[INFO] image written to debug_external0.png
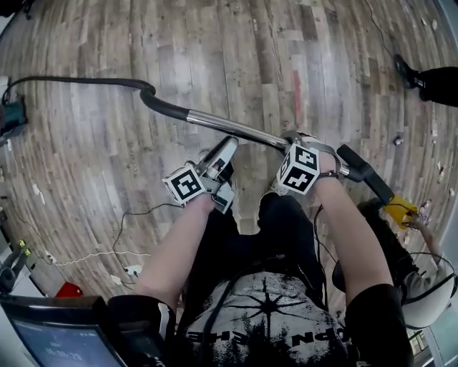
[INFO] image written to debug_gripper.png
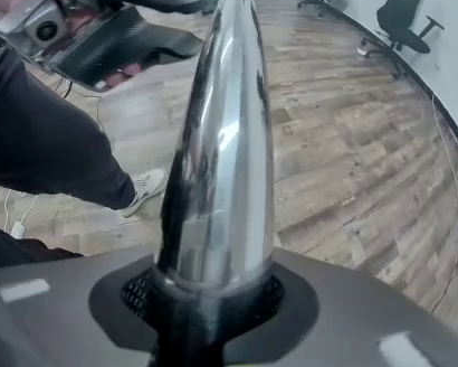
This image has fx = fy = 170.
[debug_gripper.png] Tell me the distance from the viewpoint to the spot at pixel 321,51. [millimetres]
~1147 millimetres
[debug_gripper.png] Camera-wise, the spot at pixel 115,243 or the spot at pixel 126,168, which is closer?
the spot at pixel 115,243
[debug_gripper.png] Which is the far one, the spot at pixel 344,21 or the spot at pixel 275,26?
the spot at pixel 344,21
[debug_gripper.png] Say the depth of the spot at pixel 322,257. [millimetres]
~642 millimetres
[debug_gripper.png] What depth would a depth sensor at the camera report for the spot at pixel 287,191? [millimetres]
~728 millimetres
